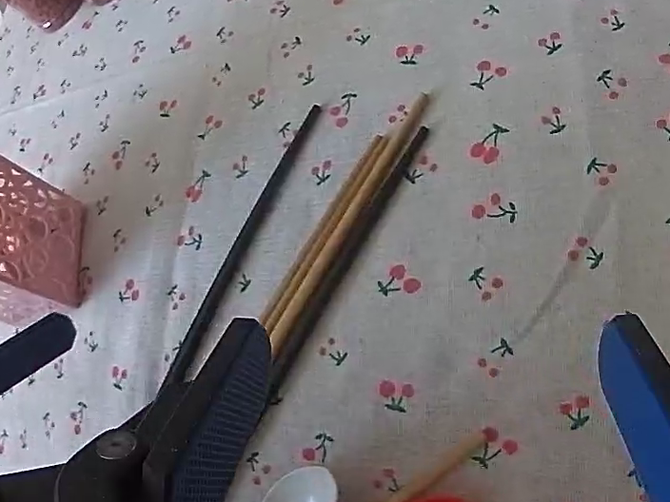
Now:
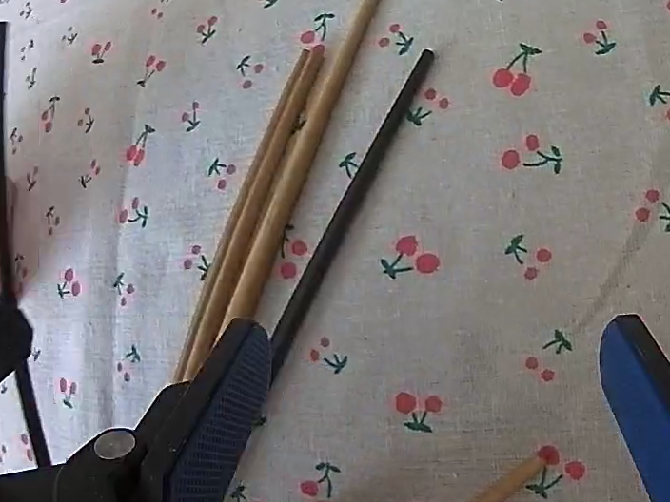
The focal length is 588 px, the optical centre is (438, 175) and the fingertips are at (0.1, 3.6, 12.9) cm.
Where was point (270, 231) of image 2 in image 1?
[294, 256]
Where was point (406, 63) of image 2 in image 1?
[407, 135]
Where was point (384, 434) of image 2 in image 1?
[369, 413]
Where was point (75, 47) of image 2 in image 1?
[145, 101]
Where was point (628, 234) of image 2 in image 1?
[561, 270]
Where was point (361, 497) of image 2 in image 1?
[346, 462]
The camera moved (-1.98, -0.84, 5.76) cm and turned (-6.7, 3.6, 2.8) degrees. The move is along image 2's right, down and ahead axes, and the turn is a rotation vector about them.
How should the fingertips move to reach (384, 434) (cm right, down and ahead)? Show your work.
In image 1: (369, 413)
Lens distortion: noticeable, but triangulation still works here
With the camera's turn undone = (369, 413) rotated by (6.7, -3.6, -2.8) degrees = (344, 342)
Shift in y = 342 − 434 = -92 px
Pixels from centre = 342 − 175 = 167 px
Depth = (focal length × move down − pixels from centre × move ahead) / shift = (588 × (-0.84) − 167 × 5.76) / (-92) = (-493.92 − 961.92) / (-92) = -1455.84 / (-92) = 15.8 cm
Right of the camera ≈ -1.6 cm
Down from the camera ≈ 7.6 cm
Offset = (right, down, depth) − fingertips = (-1.6, 7.6, 15.8) − (0.1, 3.6, 12.9) = (-1.7, 4.0, 2.9) cm
Would closing now pinch that exact spot? no
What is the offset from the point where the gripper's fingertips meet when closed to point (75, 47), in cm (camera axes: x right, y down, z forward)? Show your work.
In image 1: (145, 101)
Lens distortion: too large to triangulate
Depth ≈ 24.5 cm
Right of the camera ≈ -17.9 cm
Down from the camera ≈ -6.3 cm
Offset = (right, down, depth) − fingertips = (-17.9, -6.3, 24.5) − (0.1, 3.6, 12.9) = (-18.0, -9.9, 11.6) cm
Would closing now pinch that exact spot? no
